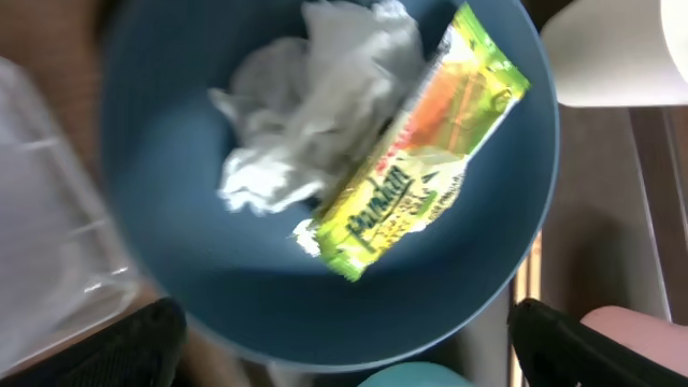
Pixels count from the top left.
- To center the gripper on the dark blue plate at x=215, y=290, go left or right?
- left
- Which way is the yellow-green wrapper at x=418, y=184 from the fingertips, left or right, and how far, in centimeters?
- right: 3.6 centimeters
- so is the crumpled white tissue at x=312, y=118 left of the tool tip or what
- yes
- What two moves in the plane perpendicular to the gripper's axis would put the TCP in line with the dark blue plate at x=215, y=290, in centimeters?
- left: 6.0 centimeters, down: 4.0 centimeters
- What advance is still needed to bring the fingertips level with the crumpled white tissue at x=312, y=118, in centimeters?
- 8.5 centimeters
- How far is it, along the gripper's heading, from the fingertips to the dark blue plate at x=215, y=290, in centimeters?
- 5.5 centimeters
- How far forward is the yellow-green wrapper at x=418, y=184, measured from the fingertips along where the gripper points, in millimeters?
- 87 millimeters
